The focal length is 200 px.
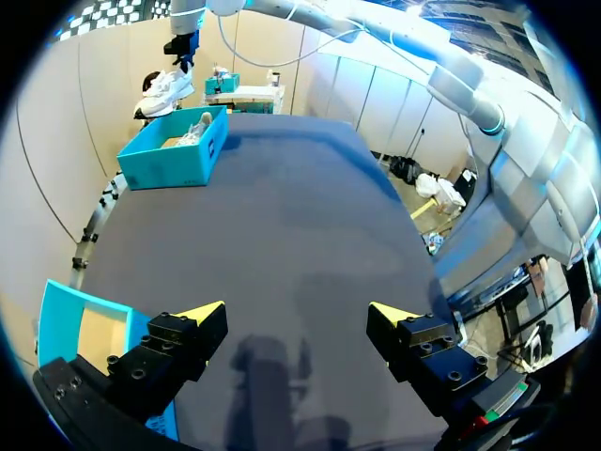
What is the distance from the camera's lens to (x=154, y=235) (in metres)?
0.403

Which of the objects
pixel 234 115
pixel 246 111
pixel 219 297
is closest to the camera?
pixel 219 297

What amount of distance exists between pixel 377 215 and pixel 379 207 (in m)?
0.044

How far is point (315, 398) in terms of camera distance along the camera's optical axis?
0.826ft

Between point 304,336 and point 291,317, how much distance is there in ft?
0.149

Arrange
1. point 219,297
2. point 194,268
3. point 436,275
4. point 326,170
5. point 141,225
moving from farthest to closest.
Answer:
point 326,170, point 436,275, point 141,225, point 194,268, point 219,297

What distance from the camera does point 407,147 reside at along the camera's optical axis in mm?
2148

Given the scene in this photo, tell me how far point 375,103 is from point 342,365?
7.883 ft

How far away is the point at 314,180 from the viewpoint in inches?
24.12

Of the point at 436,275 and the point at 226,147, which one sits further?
the point at 226,147

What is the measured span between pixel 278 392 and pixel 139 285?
0.356 metres

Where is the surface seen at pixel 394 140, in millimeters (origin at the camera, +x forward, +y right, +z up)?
(2118, 1217, 1136)

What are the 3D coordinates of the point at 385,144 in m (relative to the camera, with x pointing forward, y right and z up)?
(2.200, 1.111, 1.101)

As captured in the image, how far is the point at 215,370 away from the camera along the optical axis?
0.850 feet

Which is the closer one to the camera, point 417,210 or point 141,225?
point 141,225

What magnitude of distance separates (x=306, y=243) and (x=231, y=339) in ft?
0.872

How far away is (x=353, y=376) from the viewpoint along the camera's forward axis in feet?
0.931

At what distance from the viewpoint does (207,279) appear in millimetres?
365

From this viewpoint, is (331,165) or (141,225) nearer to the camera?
(141,225)

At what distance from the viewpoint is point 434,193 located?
2.037 m

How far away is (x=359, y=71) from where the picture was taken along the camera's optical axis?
5.085ft

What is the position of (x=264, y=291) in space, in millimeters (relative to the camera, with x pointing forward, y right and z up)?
(372, -67, -120)

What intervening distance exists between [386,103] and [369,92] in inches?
9.50
